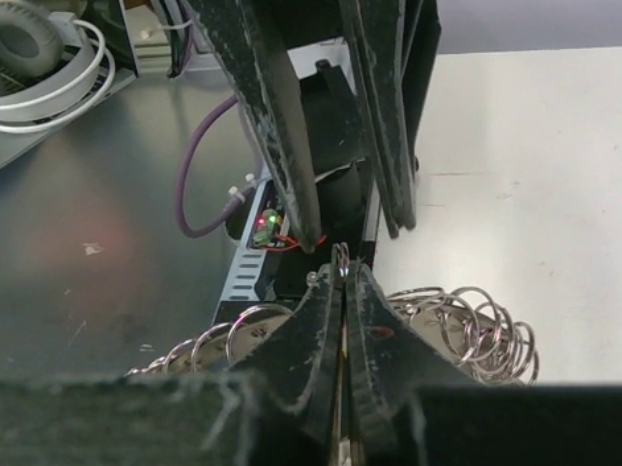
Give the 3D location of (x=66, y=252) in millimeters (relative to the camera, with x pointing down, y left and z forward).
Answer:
(19, 236, 572)

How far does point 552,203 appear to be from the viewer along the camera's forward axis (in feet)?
1.596

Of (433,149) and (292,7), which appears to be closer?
(292,7)

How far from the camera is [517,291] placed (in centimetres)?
43.7

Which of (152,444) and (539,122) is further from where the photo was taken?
(539,122)

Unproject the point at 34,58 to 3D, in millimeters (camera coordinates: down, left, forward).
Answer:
(-226, 355, 749)

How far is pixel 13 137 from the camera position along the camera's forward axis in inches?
27.12

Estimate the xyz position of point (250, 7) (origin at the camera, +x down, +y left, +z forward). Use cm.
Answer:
(-5.4, 1.4, 13.5)

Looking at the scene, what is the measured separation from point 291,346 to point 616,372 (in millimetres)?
366

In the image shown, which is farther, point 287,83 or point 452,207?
point 452,207

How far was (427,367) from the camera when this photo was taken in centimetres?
8.1

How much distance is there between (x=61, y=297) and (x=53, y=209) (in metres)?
0.127

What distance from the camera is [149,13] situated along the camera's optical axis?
725 mm

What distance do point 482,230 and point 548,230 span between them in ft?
0.179

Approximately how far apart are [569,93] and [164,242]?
1.445 feet

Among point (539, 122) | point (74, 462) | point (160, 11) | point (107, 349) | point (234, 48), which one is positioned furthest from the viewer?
point (160, 11)

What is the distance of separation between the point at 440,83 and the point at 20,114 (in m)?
0.477

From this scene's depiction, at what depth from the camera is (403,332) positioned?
9.7 cm

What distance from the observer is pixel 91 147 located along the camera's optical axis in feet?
2.226

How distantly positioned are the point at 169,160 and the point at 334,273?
0.530m

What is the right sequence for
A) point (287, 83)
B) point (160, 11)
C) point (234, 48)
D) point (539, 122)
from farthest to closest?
1. point (160, 11)
2. point (539, 122)
3. point (287, 83)
4. point (234, 48)

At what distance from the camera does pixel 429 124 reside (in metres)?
0.587

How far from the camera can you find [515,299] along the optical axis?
1.425ft
